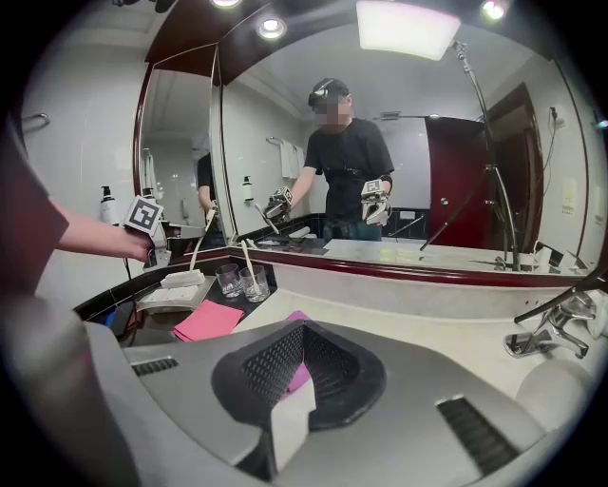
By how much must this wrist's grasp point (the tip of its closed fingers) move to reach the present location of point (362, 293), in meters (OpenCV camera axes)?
(0.145, 0.062, 0.220)

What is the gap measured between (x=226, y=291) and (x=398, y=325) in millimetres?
499

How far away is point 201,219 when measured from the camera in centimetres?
155.3

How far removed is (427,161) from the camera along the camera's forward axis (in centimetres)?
150.5

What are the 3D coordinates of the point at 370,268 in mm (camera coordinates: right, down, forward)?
(143, 50, 300)

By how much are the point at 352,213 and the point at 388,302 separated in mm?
691

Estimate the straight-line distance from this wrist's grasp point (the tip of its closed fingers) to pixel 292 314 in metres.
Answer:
0.25

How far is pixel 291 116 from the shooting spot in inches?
50.63

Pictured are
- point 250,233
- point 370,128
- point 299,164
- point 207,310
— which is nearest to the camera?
point 207,310

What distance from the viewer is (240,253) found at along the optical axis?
49.8 centimetres

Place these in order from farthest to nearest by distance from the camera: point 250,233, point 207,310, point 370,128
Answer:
point 250,233
point 370,128
point 207,310

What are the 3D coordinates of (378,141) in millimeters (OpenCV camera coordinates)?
(424, -611, 671)

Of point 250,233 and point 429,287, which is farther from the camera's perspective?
point 250,233

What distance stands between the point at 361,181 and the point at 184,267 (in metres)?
1.03

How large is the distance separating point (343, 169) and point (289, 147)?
757mm

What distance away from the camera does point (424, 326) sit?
24.3cm

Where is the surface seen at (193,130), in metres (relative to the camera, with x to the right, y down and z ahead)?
(-1.396, -1.434, 1.211)

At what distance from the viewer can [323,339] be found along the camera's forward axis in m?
0.08

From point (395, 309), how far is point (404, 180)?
7.385 feet

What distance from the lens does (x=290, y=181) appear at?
139.2cm

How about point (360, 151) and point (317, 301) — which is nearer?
point (317, 301)

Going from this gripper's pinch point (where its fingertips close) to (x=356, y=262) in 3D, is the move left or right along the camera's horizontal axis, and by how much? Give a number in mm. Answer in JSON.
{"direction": "right", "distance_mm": 124}

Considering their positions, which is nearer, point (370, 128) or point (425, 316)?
point (425, 316)

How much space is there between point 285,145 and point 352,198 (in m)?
0.87

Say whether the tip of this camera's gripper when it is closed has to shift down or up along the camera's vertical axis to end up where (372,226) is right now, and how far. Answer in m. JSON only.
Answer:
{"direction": "up", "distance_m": 0.182}

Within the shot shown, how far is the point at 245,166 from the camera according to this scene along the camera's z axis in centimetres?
89.2

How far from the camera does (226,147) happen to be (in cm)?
73.2
